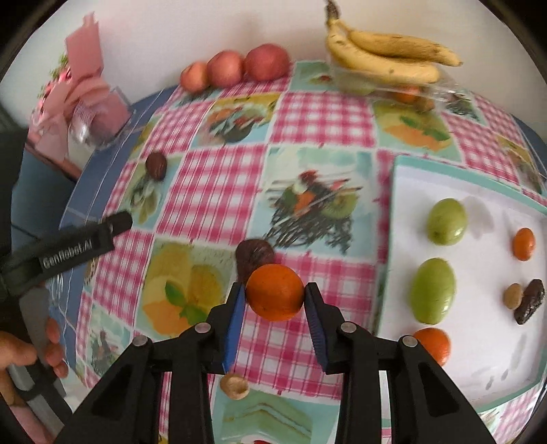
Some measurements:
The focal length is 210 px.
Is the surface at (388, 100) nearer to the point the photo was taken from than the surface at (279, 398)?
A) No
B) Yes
A
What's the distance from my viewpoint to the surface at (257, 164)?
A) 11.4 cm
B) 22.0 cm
B
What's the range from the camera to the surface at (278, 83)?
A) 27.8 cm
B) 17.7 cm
A
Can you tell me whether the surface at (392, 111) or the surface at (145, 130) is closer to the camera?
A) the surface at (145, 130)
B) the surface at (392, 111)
B
